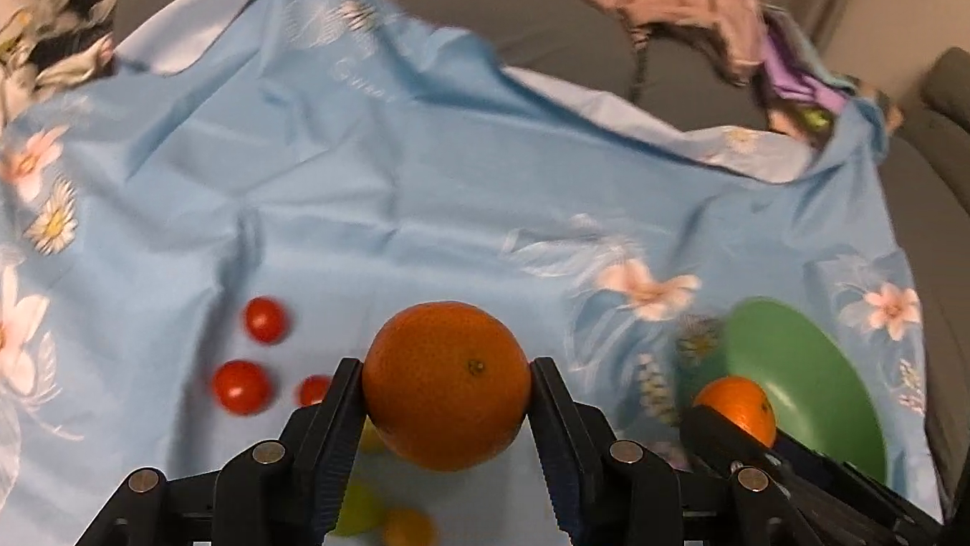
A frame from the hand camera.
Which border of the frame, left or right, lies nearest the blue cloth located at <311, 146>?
Left.

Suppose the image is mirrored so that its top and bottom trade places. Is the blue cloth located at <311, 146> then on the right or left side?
Left.

